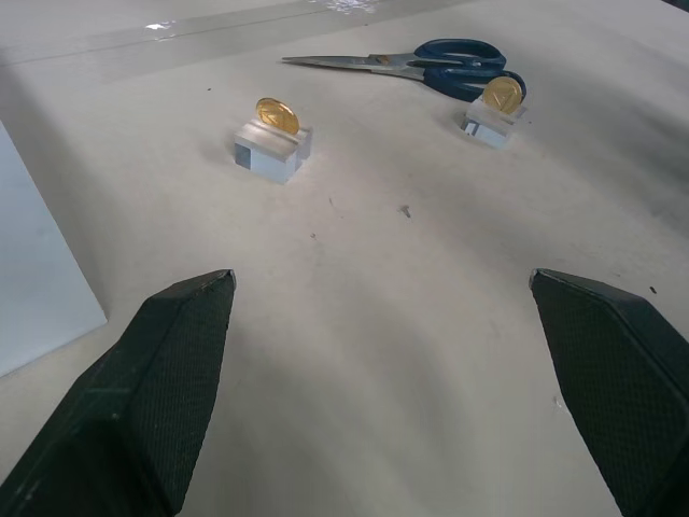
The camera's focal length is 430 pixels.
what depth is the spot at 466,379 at The camera is 0.158 m from the spot at 466,379.
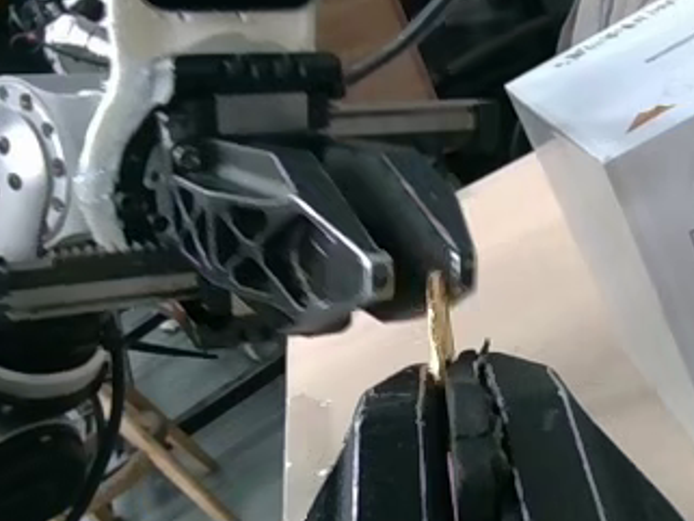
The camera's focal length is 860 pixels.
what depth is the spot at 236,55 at The camera is 0.174 m from the spot at 236,55.
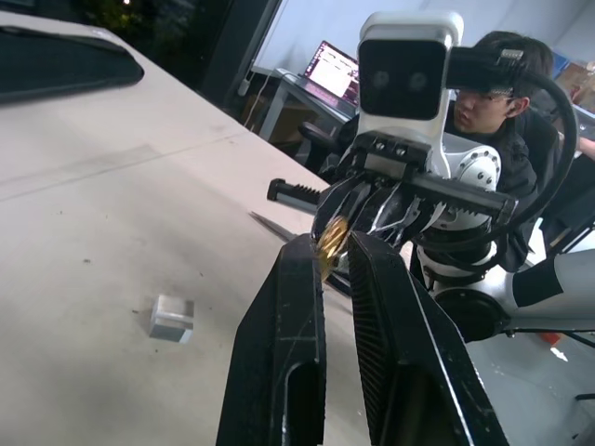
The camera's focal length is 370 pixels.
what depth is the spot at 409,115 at The camera is 0.181 m from the spot at 409,115.
